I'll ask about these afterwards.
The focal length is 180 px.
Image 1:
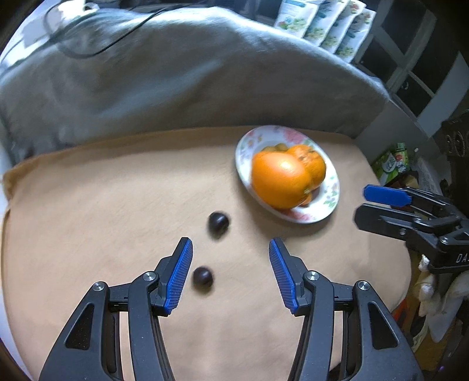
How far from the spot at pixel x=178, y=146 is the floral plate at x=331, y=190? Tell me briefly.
The distance is about 24.3 cm.
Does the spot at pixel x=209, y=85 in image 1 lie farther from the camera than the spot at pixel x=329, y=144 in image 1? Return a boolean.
False
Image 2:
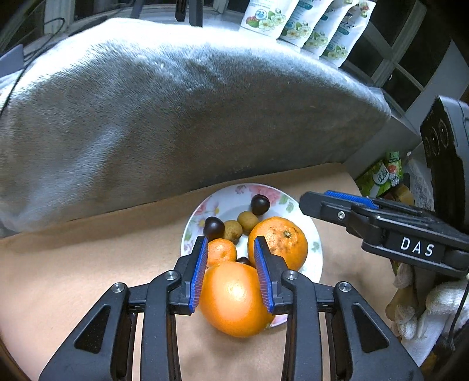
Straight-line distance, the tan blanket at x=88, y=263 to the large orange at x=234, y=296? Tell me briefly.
Approximately 17.8 cm.
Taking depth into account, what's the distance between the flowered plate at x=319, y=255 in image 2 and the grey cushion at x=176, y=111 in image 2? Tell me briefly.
Just about 22.7 cm.
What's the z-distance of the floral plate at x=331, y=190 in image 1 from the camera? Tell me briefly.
Looks like 25.4 cm.
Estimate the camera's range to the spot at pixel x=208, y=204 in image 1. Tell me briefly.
21.9 cm or so.
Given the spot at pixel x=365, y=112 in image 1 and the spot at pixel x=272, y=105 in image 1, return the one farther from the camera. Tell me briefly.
I think the spot at pixel x=365, y=112 in image 1.
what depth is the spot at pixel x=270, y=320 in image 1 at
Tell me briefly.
Looks like 16.3 cm.
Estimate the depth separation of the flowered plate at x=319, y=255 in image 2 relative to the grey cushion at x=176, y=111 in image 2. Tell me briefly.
Approximately 10.2 cm.
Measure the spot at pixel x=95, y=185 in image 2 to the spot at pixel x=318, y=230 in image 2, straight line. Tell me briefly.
They're about 29.6 cm apart.
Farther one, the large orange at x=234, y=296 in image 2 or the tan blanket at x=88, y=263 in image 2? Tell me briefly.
The tan blanket lies farther out.
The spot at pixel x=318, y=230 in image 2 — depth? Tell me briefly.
Looks like 26.0 cm.
